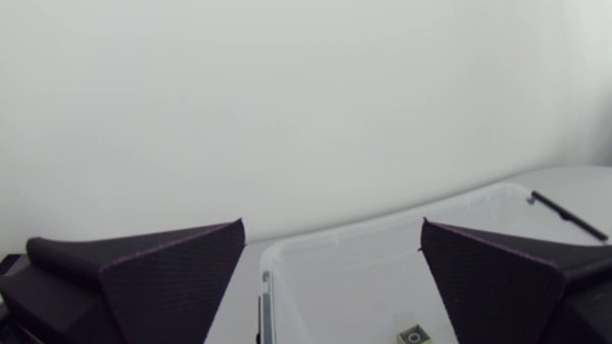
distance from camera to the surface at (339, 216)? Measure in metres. 0.589 m.
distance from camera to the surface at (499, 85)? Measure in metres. 0.528 m.
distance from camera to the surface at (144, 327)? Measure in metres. 0.052 m.
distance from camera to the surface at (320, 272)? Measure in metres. 0.263 m.
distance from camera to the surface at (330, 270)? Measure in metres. 0.264 m.
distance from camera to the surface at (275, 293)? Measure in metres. 0.226 m.
